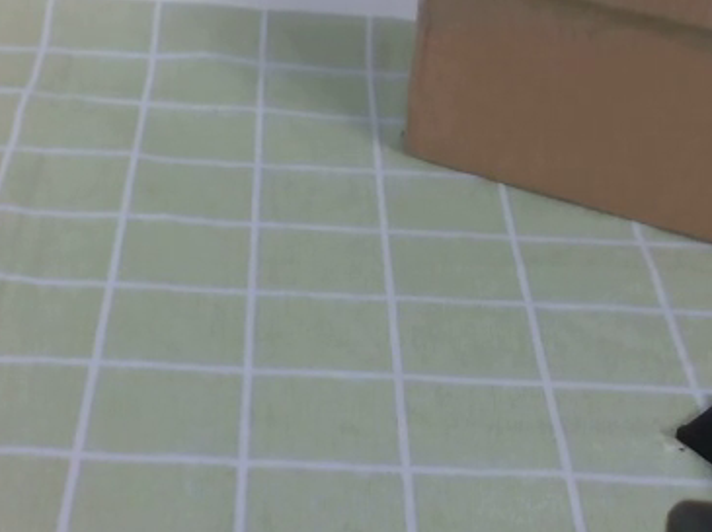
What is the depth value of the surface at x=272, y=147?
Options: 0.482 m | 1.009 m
0.482 m
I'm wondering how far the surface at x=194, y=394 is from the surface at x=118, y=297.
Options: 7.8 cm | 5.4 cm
5.4 cm
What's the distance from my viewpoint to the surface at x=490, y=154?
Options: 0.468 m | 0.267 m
0.468 m
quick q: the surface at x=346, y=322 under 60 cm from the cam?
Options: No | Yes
Yes
